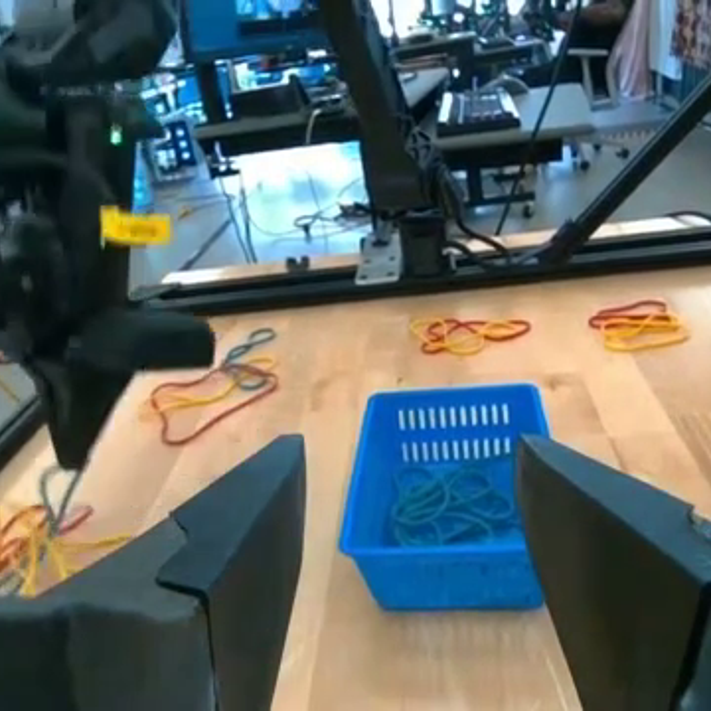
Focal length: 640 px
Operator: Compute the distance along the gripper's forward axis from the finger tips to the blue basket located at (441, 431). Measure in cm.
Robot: 30.1cm
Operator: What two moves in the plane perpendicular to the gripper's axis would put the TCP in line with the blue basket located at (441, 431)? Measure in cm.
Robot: right: 4.7cm / down: 14.0cm
